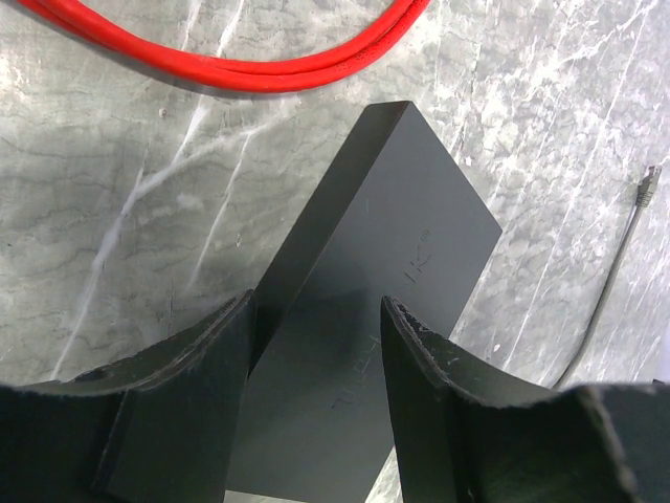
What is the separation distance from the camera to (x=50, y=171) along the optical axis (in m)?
0.11

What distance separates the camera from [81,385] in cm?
6.7

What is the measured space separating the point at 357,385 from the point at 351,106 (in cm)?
11.6

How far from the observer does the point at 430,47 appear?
19.4cm

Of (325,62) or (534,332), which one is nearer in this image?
(325,62)

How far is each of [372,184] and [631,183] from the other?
37.4 centimetres

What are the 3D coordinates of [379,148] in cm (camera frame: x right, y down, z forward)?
(1.7, -4.0, 15.3)

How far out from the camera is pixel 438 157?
0.17 m

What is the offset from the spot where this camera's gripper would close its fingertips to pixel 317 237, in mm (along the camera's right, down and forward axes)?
(0, -24, 1)

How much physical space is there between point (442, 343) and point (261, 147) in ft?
0.32

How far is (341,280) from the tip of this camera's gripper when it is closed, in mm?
12

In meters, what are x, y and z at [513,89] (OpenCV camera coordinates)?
(0.107, -0.098, 0.243)

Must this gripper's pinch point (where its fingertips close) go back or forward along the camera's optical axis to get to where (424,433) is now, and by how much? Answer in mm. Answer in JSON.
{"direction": "back", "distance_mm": 72}

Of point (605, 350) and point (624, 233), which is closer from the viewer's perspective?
point (624, 233)

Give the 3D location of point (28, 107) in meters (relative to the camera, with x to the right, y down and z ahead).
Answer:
(-0.081, -0.039, 0.108)

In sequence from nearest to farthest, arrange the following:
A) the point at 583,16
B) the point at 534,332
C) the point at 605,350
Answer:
1. the point at 583,16
2. the point at 534,332
3. the point at 605,350

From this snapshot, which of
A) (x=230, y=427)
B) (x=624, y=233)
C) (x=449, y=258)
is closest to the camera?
(x=230, y=427)

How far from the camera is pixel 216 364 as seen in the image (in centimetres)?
10.3

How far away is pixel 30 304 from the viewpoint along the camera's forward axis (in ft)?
0.39

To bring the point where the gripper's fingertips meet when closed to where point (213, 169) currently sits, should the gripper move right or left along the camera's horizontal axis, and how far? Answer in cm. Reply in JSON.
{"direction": "left", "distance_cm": 3.6}

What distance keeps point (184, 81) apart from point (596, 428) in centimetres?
13.8

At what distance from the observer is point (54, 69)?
110 millimetres

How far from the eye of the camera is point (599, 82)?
1.018 ft

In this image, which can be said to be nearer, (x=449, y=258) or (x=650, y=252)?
(x=449, y=258)

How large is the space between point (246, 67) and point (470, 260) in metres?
0.13

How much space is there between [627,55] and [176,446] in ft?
1.38

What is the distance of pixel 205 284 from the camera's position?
0.490ft
